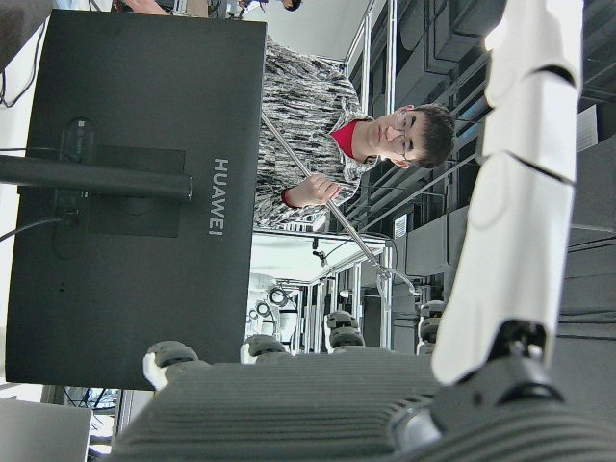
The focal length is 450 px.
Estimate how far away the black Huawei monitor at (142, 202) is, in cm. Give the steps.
Physical size ≈ 31.3 cm
Opposite edges: (20, 193), (252, 210)
Size in pixels = sqrt((252 - 20)^2 + (210 - 193)^2) = 233 px
Depth = focal length * physical size / size in pixels = 450 * 31.3 / 233 = 60.5 cm
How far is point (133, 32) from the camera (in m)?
0.637
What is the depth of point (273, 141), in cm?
146.3
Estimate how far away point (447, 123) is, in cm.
135.4
